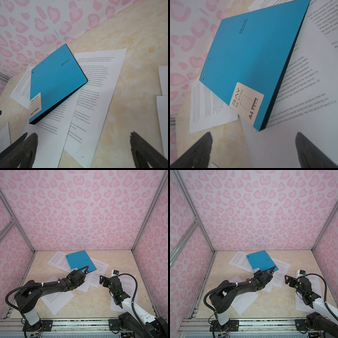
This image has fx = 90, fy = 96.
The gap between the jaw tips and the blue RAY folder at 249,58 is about 16 cm.
